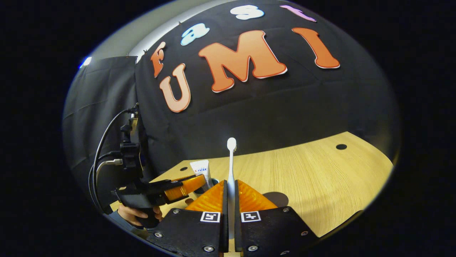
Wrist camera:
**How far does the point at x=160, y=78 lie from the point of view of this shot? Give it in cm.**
67.1 centimeters

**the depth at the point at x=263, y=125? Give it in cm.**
52.3 centimeters

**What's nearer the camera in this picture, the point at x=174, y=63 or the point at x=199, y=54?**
the point at x=199, y=54

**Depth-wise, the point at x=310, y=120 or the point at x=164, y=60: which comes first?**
the point at x=310, y=120

